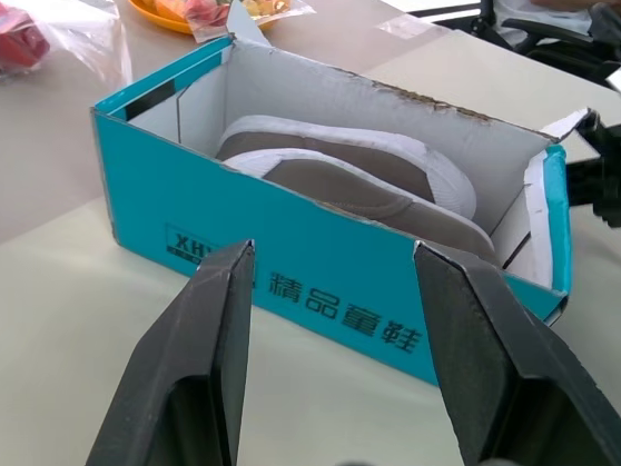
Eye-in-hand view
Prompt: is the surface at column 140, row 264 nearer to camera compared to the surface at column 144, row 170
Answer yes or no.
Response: No

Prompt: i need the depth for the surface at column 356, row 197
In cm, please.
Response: Around 22.9 centimetres

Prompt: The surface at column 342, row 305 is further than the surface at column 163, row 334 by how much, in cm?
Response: Around 14.7 centimetres

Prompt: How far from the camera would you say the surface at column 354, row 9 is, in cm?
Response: Around 70.2 centimetres

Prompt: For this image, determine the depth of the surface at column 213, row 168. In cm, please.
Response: Around 19.1 centimetres

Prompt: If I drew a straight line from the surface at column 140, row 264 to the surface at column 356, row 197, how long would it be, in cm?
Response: Around 13.0 centimetres

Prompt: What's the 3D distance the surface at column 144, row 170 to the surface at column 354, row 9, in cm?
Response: Around 61.3 centimetres

